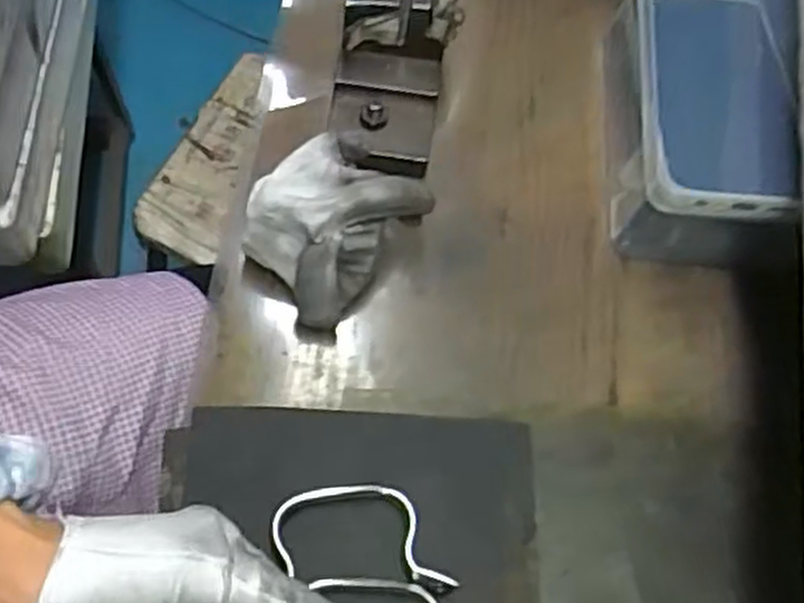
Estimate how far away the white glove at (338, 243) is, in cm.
46.9
